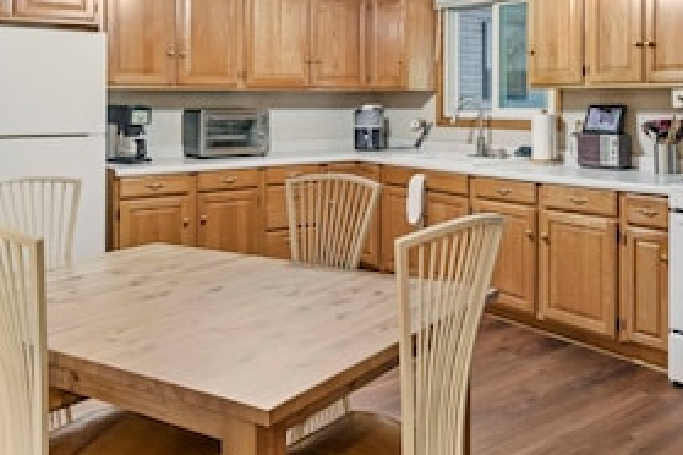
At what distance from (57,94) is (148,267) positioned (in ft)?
6.66

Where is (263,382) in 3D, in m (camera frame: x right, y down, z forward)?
(-0.14, 0.30, 1.62)

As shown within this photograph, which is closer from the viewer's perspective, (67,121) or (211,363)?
(211,363)

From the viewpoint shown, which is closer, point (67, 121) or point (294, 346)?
point (294, 346)

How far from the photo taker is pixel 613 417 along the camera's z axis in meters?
3.19

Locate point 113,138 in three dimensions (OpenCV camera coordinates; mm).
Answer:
(-1350, -564, 4927)

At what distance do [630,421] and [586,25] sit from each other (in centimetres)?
211

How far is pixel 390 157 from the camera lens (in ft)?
17.4

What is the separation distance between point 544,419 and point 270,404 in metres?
2.00

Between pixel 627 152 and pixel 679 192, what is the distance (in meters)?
0.92

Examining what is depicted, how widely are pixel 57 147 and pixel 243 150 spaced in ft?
4.32

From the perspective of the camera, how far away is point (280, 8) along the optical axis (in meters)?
5.31

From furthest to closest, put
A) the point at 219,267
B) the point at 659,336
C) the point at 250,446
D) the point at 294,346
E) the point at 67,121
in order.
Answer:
1. the point at 67,121
2. the point at 659,336
3. the point at 219,267
4. the point at 294,346
5. the point at 250,446

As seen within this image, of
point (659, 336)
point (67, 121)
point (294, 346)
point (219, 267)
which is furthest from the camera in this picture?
point (67, 121)

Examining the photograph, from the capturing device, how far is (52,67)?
4.27 meters

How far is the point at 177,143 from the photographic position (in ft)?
17.8

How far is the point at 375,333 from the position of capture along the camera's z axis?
6.25 feet

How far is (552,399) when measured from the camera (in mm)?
3392

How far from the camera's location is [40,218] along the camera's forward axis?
10.6ft

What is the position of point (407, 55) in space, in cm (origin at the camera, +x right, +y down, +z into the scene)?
(48, -124, 548)

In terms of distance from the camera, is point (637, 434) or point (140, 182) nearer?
point (637, 434)

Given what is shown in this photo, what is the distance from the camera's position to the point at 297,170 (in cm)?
514

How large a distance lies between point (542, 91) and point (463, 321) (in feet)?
11.4
